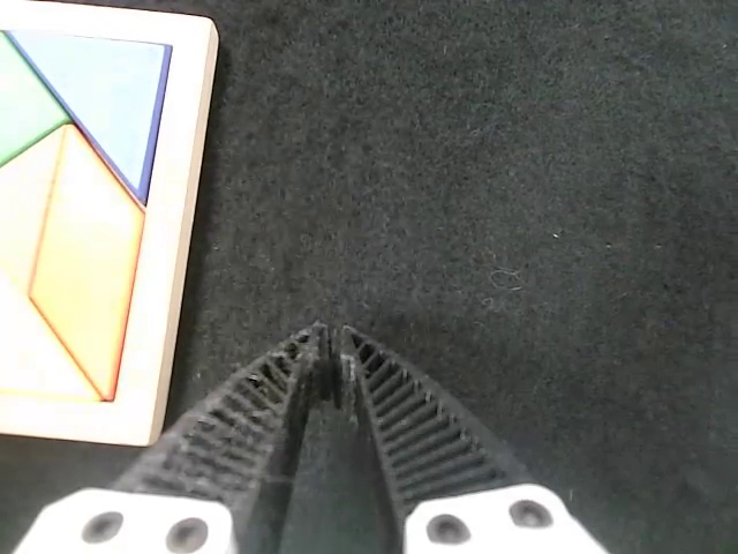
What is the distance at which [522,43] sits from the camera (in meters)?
0.168

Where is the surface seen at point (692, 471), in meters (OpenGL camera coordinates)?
(0.096, -0.059, -0.152)

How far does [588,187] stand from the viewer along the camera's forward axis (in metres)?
0.161

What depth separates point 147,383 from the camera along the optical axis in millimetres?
142

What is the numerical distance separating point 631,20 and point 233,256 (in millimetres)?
149

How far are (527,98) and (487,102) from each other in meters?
0.013

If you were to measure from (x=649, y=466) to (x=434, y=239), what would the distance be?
0.090 metres

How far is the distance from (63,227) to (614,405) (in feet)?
0.541

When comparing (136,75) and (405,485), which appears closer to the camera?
(405,485)

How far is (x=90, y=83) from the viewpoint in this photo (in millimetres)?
155

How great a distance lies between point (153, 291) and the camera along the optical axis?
0.146 m

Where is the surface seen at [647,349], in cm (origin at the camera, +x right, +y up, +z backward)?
(8.5, -2.4, -15.7)

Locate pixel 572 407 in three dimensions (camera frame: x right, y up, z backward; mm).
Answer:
(61, -40, -153)

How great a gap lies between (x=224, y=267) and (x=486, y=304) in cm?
7.9

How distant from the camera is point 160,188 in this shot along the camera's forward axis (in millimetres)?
151

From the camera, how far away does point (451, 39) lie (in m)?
0.167

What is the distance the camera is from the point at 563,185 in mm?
162

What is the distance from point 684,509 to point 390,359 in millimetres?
104

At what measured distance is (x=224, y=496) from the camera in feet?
0.262

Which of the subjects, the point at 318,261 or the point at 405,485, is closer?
the point at 405,485
